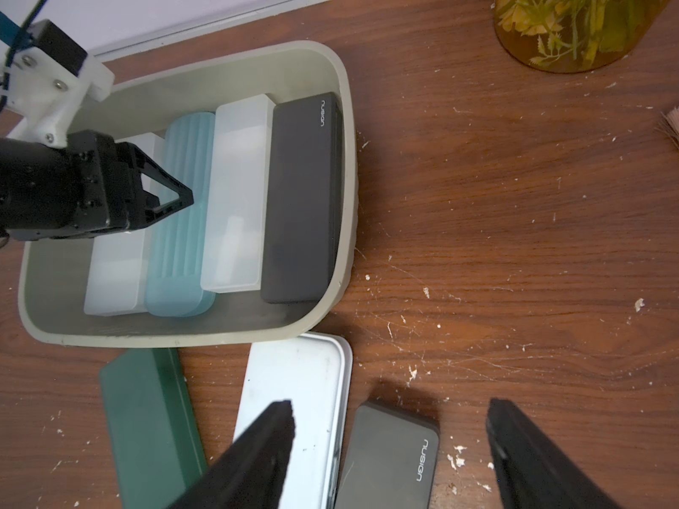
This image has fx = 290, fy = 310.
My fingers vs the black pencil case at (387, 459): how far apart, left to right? 0.9 centimetres right
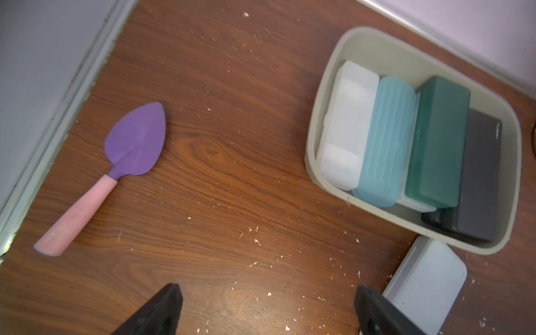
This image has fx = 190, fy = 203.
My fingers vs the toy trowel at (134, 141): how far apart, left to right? 19.1 centimetres left
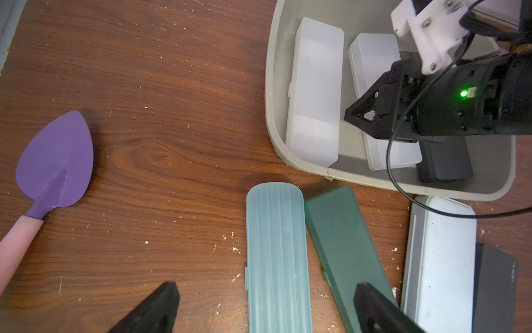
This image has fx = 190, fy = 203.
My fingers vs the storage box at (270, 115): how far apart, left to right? 0.5 centimetres right
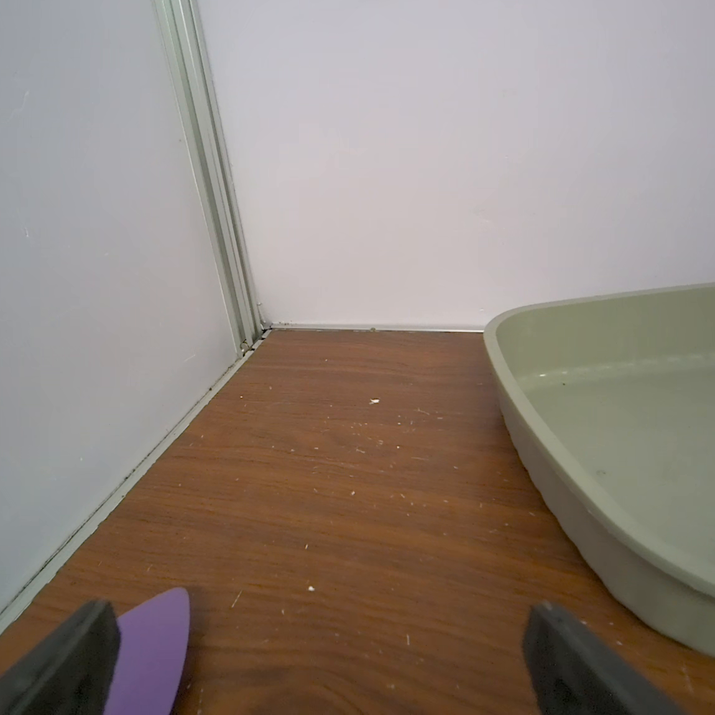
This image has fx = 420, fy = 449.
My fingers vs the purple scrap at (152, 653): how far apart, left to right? 7.9 centimetres left
